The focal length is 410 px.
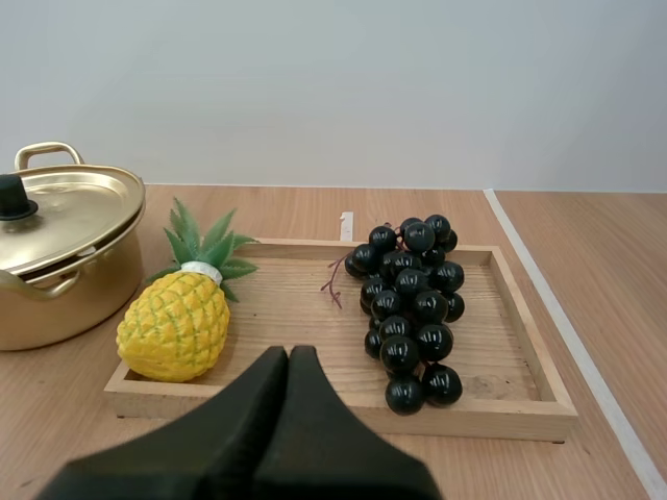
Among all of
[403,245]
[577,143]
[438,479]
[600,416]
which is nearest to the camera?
[438,479]

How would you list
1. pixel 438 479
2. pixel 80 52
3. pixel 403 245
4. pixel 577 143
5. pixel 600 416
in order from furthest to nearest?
pixel 577 143 → pixel 80 52 → pixel 403 245 → pixel 600 416 → pixel 438 479

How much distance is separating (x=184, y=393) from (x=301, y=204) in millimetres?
266

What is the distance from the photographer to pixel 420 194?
0.471 m

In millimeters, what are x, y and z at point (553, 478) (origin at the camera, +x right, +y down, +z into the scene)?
(114, 118, 210)

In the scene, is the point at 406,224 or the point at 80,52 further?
the point at 80,52

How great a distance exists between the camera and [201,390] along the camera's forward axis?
0.747ft

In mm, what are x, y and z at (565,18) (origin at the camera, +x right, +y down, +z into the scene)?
(212, -219, 370)

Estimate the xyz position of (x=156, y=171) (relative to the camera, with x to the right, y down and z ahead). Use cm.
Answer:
(-21.7, -10.0, 48.6)

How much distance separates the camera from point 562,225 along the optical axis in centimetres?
41.3

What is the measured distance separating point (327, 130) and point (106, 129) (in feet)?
0.831

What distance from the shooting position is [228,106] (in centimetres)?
43.5

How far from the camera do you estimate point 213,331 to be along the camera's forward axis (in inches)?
9.24

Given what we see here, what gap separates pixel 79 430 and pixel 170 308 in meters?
0.094

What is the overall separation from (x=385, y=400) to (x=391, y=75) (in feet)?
1.056

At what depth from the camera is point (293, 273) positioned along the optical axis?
0.338 m

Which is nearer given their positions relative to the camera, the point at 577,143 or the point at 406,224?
the point at 406,224

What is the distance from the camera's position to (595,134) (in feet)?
1.421

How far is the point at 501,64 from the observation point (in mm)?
396

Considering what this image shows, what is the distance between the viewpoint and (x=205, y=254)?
27.6 centimetres

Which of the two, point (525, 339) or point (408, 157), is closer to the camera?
point (525, 339)

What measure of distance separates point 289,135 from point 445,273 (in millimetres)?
266

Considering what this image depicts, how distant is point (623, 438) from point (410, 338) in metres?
0.137
